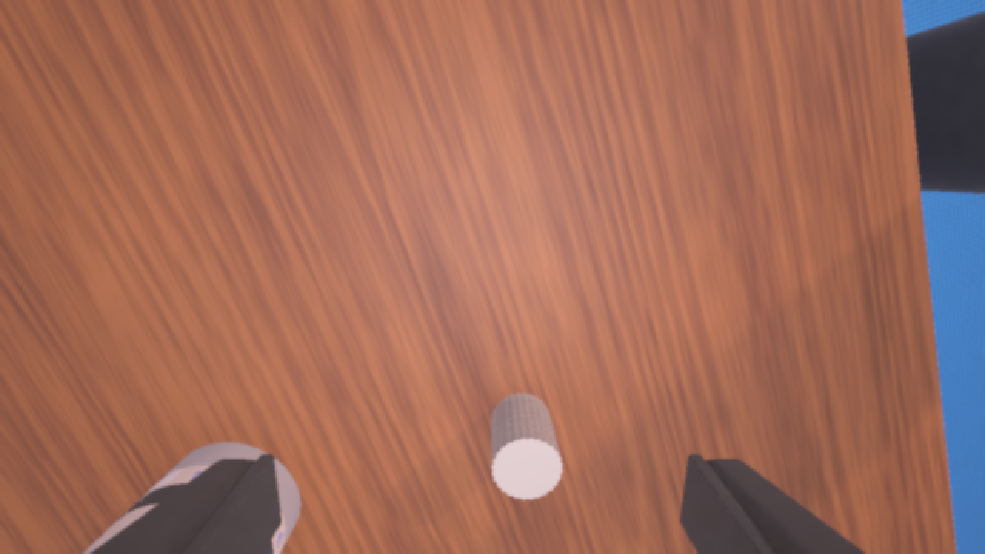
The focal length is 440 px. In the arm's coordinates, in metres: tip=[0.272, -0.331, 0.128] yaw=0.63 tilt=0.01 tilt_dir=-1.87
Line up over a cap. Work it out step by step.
Cap: pixel (524, 447)
Where the gripper would land: (486, 309)
Gap right in the picture ≈ 0.014 m
Gap up in the picture ≈ -0.041 m
Picture right, in the arm's axes = (cos(yaw), sin(yaw)) = (cos(0.63), sin(0.63)) = (0.808, 0.589)
Picture up, in the arm's axes = (-sin(yaw), cos(yaw)) = (-0.589, 0.808)
Move = gap right × picture right + gap up × picture up = 0.014 × (0.808, 0.589) + (-0.041) × (-0.589, 0.808) = (0.035, -0.025) m
New position = tip + move = (0.272, -0.331) + (0.035, -0.025) = (0.307, -0.356) m
Distance to move = √(0.035² + (-0.025)²) = 0.043 m
Lined up before the move (within 0.02 m)? 0.043 ≥ 0.02, so no
